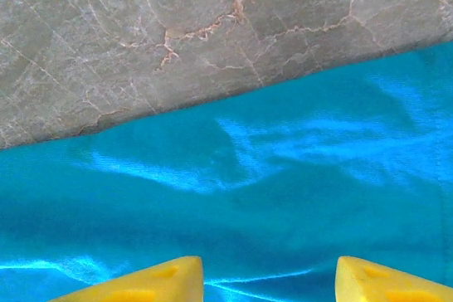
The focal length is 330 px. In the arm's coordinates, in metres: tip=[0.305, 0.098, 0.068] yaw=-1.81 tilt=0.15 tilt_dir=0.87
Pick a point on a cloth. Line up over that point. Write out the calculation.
Cloth: at (291, 170)
Going straight down, the gripper lands at: (285, 191)
Offset right in the image: about 0.002 m
Offset up in the image: about 0.010 m
Image right, in the arm's axes = (cos(yaw), sin(yaw)) = (cos(-1.81), sin(-1.81)) = (-0.237, -0.972)
Image up, in the arm's axes = (-sin(yaw), cos(yaw)) = (0.972, -0.237)
Move = offset right * image right + offset up * image up = 0.002 * (-0.237, -0.972) + 0.010 * (0.972, -0.237) = (0.009, -0.004) m
Goal = tip + move = (0.305, 0.098) + (0.009, -0.004) = (0.314, 0.094) m
Length of the move = sqrt(0.009^2 + (-0.004)^2) = 0.010 m
Already lined up (within 0.02 m)? 0.010 < 0.02, so yes
